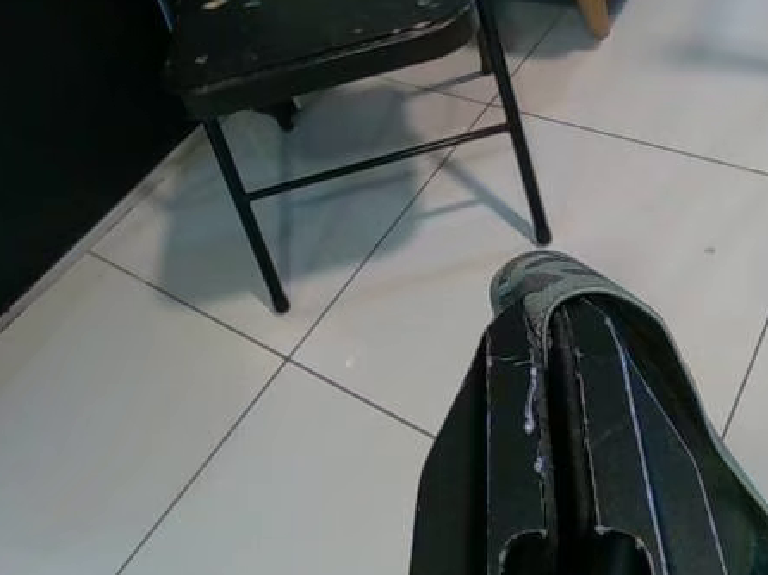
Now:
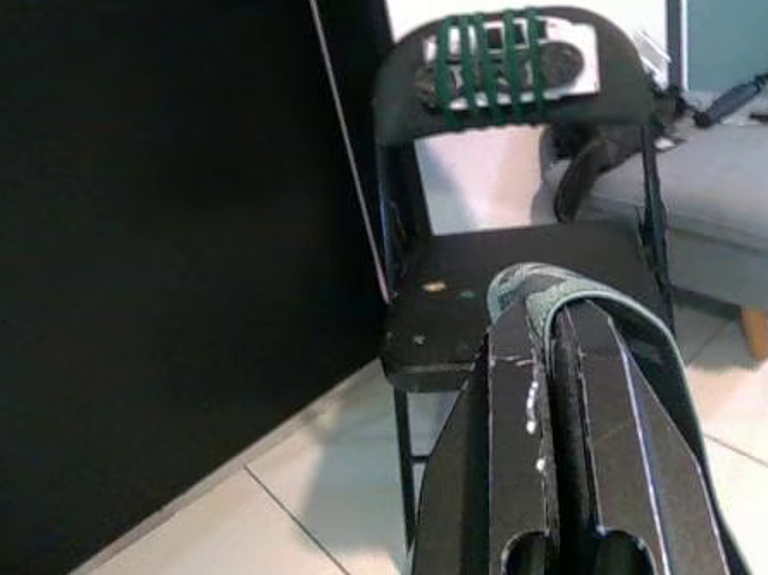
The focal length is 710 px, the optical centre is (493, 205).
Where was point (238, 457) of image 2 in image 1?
[78, 244]
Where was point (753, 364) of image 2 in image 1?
[593, 44]
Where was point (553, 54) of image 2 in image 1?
out of view
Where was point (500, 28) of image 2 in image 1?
out of view
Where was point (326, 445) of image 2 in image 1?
[170, 211]
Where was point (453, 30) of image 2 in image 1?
out of view
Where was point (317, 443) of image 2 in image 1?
[161, 211]
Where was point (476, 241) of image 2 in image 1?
out of view
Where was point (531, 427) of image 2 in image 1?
on the gripper
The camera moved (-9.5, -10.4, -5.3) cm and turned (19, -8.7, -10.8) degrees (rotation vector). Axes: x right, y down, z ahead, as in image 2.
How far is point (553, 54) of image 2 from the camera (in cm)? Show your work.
Same point in image 1: out of view, so can't triangulate
Depth ≈ 99.9 cm
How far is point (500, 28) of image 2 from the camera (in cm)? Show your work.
Same point in image 1: out of view, so can't triangulate
Depth ≈ 101.7 cm
